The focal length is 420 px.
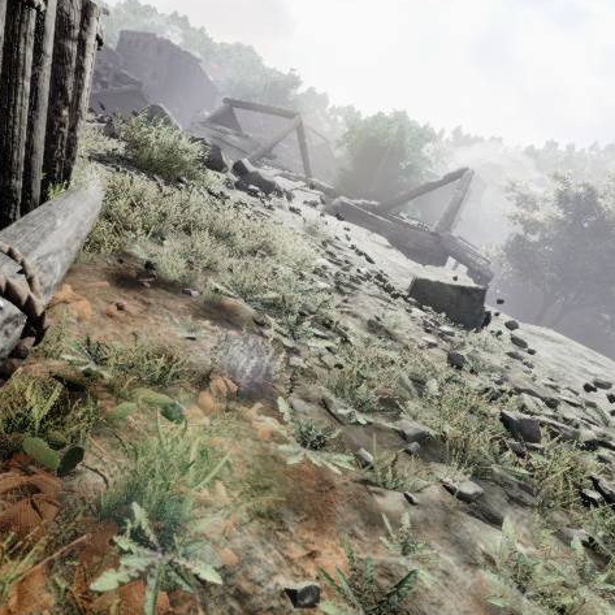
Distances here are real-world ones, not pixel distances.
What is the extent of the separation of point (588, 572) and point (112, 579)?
121cm

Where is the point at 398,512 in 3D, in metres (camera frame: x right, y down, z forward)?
(0.24, 0.56, 1.18)

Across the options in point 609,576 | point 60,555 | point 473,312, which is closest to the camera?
point 60,555

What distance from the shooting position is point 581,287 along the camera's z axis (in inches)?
1123

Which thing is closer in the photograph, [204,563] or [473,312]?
[204,563]

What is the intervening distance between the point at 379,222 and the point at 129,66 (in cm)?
4944

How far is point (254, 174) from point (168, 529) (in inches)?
263

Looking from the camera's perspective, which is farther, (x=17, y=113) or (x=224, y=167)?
(x=224, y=167)

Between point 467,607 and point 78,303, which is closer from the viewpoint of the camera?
point 467,607

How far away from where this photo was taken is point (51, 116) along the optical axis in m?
1.79

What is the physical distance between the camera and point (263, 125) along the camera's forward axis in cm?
4281

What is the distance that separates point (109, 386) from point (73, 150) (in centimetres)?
162

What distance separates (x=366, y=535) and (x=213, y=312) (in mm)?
1146

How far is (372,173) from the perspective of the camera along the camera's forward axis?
3406cm

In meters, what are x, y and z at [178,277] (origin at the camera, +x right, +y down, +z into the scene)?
(-0.67, -0.16, 2.10)

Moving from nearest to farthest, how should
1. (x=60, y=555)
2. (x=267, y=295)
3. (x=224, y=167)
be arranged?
(x=60, y=555) → (x=267, y=295) → (x=224, y=167)

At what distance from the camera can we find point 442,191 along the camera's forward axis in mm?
39011

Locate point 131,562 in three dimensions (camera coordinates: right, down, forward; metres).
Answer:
(-0.30, 0.43, 0.70)

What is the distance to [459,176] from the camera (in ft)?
65.7

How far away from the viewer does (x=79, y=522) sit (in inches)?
31.2

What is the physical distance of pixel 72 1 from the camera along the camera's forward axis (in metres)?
1.68

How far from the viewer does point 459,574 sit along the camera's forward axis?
1.07 meters

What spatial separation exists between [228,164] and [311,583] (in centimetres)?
705
